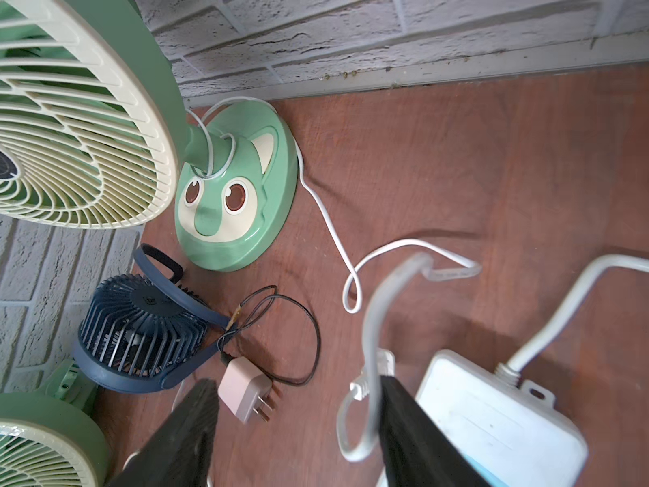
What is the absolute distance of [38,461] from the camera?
1.058 feet

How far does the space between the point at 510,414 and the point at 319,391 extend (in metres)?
0.15

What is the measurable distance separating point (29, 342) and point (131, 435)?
0.25m

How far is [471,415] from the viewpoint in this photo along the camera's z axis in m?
0.18

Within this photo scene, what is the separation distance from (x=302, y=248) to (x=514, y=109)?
212mm

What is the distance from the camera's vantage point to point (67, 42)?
0.389ft

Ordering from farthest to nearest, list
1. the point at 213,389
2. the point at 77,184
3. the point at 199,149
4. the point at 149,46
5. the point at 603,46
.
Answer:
1. the point at 199,149
2. the point at 603,46
3. the point at 77,184
4. the point at 149,46
5. the point at 213,389

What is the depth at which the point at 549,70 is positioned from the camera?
22.1 centimetres

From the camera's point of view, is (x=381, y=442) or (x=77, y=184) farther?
(x=77, y=184)

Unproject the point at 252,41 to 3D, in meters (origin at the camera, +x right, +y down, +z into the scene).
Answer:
(-0.085, -0.217, 0.306)

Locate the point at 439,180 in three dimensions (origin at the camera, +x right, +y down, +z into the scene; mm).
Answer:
(96, -50, 241)

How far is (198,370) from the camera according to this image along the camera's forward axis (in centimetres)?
34.9

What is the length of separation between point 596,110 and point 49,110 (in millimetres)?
344

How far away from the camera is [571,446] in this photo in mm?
161

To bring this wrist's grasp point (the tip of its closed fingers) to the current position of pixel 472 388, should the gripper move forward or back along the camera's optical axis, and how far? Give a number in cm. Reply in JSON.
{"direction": "forward", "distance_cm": 8.8}

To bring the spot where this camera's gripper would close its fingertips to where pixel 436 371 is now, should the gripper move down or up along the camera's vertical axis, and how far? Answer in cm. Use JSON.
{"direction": "down", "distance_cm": 3.2}

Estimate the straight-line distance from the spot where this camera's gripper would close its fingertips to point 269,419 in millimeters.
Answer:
231

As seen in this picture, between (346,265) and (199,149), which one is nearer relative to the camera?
(346,265)

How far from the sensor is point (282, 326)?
0.30 m

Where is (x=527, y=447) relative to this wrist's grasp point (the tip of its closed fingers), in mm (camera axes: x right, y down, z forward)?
(123, 59, 73)

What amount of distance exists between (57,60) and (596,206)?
1.051 ft

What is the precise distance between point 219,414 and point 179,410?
0.30 meters

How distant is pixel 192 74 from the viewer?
403 millimetres

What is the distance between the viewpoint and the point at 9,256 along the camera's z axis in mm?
391

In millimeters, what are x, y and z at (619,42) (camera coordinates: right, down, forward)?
(203, -129, 207)

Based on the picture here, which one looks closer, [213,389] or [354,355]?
[213,389]

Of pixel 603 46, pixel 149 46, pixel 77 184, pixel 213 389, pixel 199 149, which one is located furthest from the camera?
pixel 199 149
